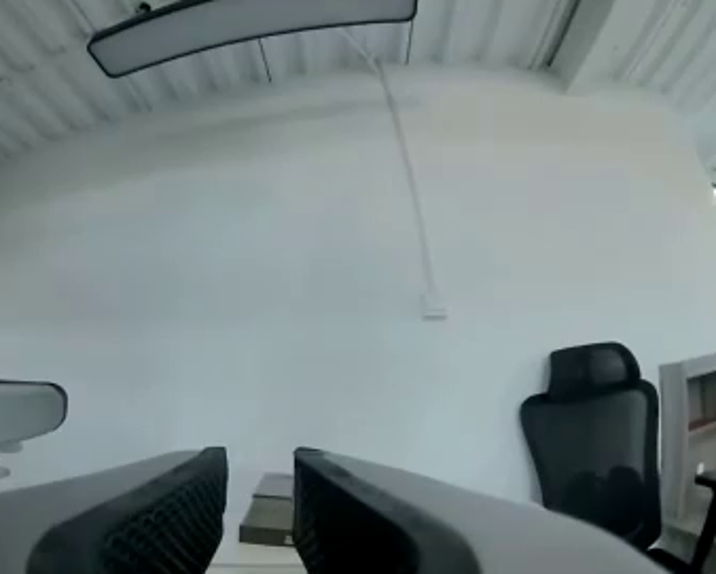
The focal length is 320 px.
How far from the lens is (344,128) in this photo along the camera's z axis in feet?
4.716

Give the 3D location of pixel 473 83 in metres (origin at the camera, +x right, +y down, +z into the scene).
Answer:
(0.673, -1.068, 1.607)

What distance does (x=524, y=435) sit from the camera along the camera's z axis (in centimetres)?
109.9

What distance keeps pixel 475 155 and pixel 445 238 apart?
46.8 centimetres

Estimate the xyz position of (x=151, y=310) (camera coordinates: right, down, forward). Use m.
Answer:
(-0.819, 0.098, 1.100)

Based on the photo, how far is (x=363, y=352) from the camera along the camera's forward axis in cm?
113.3

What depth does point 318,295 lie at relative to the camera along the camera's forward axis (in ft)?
3.873

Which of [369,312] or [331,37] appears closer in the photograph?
[369,312]

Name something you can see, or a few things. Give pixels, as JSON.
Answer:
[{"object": "box", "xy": [272, 511]}]

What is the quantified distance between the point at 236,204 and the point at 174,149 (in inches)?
20.66

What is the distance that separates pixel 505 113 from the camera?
155.0 cm

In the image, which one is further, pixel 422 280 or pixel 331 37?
pixel 331 37

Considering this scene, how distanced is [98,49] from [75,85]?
27.73 inches

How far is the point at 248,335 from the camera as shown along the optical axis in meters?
1.111

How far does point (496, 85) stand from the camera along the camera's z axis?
1619 mm

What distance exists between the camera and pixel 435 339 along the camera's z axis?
3.840 feet

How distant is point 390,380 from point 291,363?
35.0 centimetres

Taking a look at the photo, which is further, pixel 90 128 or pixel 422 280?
pixel 90 128
